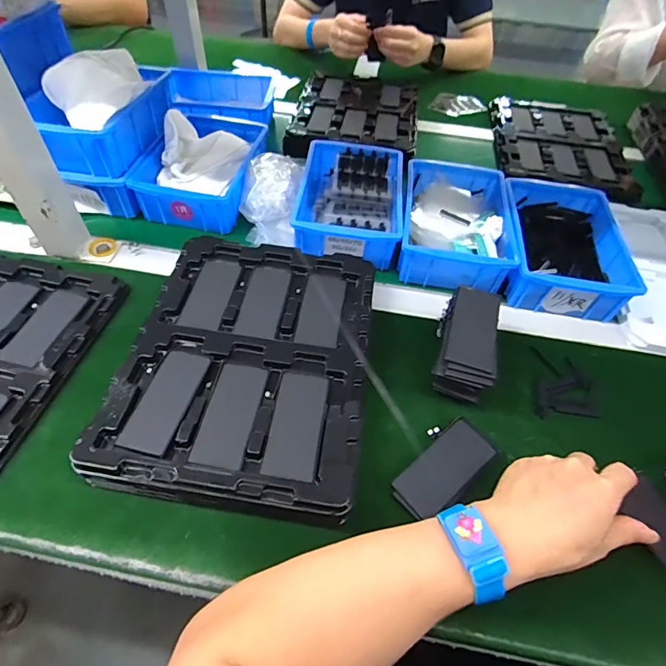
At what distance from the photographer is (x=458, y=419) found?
406 millimetres

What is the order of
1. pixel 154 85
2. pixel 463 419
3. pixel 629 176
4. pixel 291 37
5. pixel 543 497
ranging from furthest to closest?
1. pixel 291 37
2. pixel 629 176
3. pixel 154 85
4. pixel 463 419
5. pixel 543 497

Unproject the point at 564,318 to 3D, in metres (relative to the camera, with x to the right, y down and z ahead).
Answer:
(0.279, -0.018, 0.510)

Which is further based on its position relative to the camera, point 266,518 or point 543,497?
point 266,518

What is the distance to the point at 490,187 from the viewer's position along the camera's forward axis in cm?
60.7

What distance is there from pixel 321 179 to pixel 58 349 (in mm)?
419

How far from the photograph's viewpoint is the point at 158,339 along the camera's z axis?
1.302 feet

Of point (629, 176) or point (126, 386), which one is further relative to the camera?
point (629, 176)

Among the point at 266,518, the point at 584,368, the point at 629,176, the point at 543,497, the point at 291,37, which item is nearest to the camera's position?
the point at 543,497

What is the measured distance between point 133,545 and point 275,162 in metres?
0.461

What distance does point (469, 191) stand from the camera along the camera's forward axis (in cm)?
60.1

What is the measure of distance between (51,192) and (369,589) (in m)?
0.497

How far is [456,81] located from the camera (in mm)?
992

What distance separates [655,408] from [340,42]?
2.725 feet

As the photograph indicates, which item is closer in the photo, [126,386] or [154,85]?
[126,386]

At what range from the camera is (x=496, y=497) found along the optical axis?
315 mm

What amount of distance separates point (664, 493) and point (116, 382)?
497 millimetres

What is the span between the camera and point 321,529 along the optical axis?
0.342m

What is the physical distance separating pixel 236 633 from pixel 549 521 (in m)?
0.219

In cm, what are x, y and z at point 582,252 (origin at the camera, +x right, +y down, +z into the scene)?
(33.2, -10.8, 56.4)

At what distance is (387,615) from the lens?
267 mm

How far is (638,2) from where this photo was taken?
1015 mm

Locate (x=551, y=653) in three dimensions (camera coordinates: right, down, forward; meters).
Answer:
(0.156, 0.228, 0.308)
